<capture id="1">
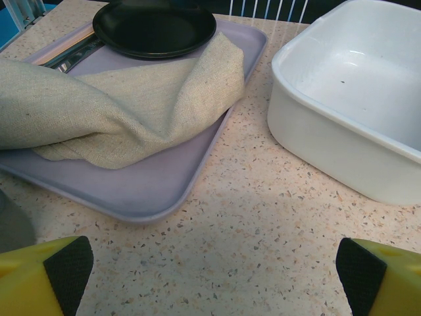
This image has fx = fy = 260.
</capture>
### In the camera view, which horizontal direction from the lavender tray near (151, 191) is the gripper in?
Right.

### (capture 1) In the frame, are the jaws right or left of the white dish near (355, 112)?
Left.

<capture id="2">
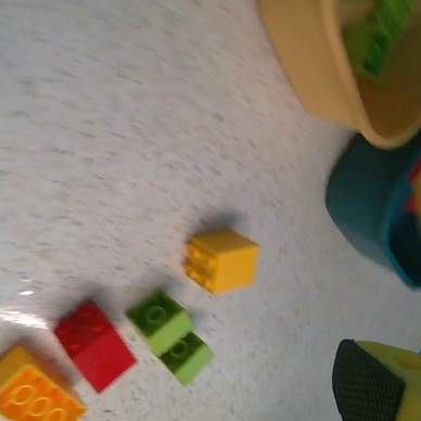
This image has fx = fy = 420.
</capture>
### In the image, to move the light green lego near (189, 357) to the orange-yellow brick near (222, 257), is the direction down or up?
Up.

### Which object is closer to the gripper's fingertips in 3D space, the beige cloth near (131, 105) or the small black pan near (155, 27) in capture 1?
The beige cloth.

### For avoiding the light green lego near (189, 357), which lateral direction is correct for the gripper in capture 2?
Left.

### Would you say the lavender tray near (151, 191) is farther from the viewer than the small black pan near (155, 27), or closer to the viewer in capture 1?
Closer.

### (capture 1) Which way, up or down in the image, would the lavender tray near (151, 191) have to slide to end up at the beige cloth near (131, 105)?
Up.

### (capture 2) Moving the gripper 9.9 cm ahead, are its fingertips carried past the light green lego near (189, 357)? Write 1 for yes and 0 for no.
0

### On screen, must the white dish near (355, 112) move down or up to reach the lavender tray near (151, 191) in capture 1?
Down.

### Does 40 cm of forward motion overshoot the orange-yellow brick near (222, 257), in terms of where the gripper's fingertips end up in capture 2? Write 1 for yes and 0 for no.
1

